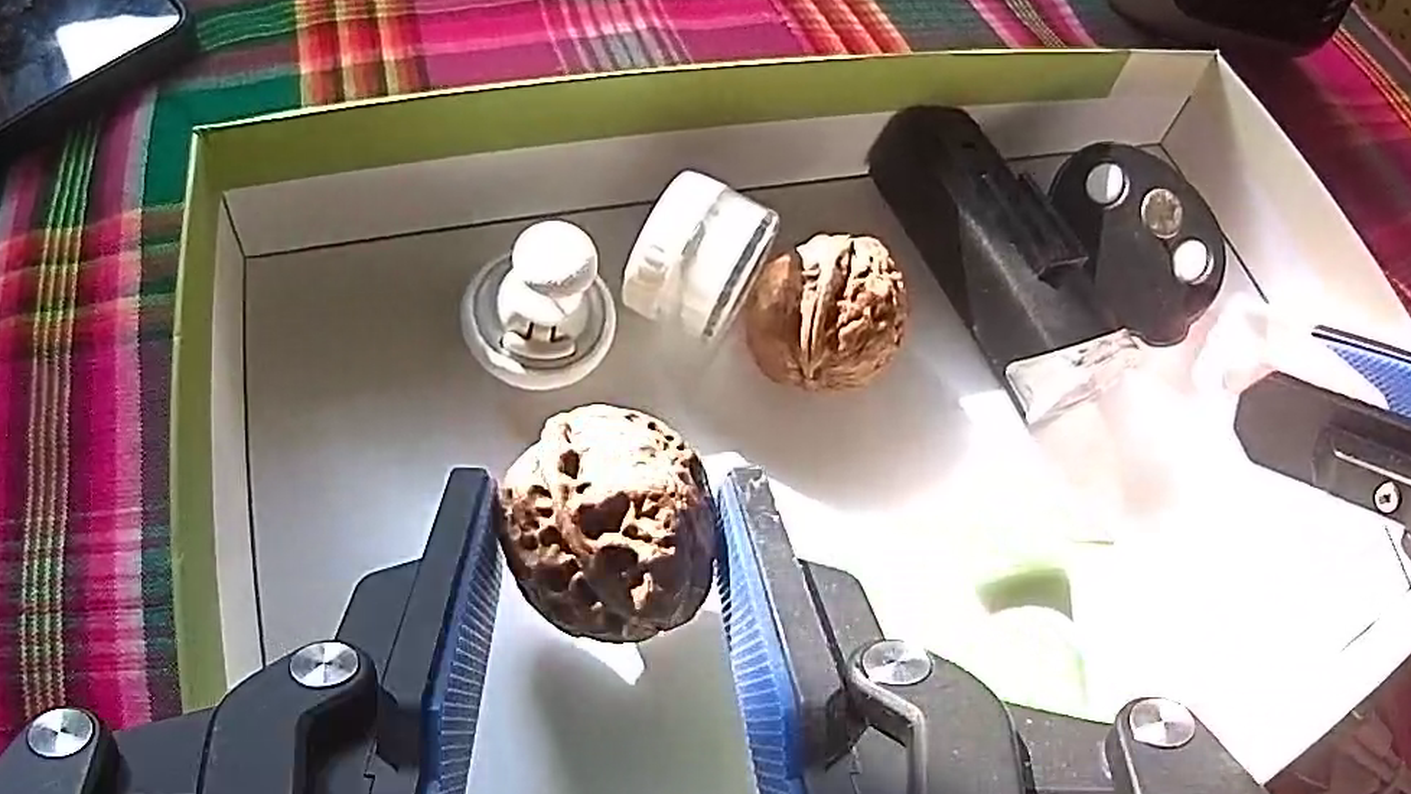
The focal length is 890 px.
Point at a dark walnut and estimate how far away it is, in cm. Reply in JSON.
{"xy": [609, 526], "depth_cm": 10.7}
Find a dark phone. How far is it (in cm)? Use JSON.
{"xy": [25, 12], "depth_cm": 19.8}
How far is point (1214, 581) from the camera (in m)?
0.14
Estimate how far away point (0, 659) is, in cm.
11.3
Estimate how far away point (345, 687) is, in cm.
7.5
